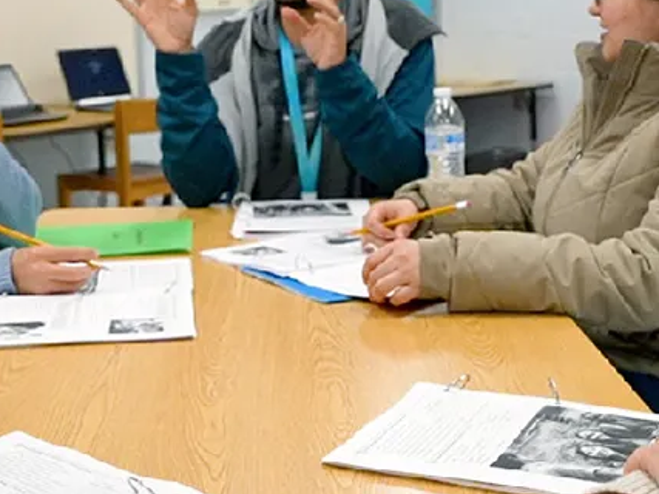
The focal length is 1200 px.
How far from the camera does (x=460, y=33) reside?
250 inches

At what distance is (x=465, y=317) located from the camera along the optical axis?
1.80 m

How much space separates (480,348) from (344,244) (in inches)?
24.9

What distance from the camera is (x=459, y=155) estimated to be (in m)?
2.94

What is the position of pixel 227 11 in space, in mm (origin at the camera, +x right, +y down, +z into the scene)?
(-466, -1074, 5425)

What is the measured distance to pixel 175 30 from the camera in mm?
2630

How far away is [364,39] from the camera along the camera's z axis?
2837mm

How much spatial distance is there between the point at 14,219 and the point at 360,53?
36.0 inches

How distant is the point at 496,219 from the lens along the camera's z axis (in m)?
2.31

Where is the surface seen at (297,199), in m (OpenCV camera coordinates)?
(-0.08, -0.11, 2.80)

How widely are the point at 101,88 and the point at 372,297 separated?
339 cm

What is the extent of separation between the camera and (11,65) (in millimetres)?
4731

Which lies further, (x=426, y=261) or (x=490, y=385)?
(x=426, y=261)

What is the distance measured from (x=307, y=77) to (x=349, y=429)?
5.14ft

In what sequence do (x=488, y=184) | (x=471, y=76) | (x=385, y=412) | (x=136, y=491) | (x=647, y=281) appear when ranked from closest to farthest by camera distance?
(x=136, y=491), (x=385, y=412), (x=647, y=281), (x=488, y=184), (x=471, y=76)

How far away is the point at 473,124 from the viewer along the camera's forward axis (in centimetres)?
624

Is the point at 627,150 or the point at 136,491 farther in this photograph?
the point at 627,150

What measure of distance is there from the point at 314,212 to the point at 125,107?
1.93 meters

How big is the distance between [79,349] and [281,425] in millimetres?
418

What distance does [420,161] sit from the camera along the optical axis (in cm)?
278

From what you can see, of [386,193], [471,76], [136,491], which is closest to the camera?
[136,491]

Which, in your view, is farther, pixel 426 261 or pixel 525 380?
pixel 426 261

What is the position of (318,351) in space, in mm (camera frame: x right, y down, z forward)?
(-16, 141, 1648)
